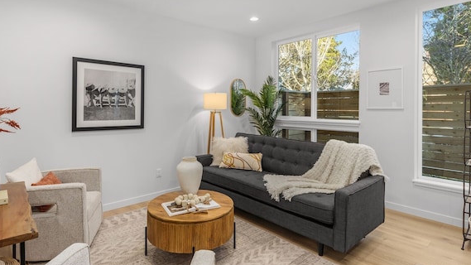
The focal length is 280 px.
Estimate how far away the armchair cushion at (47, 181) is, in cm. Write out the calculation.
Edges: (47, 172), (47, 211)
Physical size ≈ 34.0 cm
Size in the image = 211 - 172 = 39 px
Depth = focal length × physical size / size in the image = 280 × 34.0 / 39 = 244.1 cm
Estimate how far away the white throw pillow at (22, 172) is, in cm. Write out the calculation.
Edges: (7, 181), (38, 163)
Physical size ≈ 30.2 cm
Size in the image = √((38 - 7)² + (181 - 163)²) = 36 px
Depth = focal length × physical size / size in the image = 280 × 30.2 / 36 = 234.9 cm
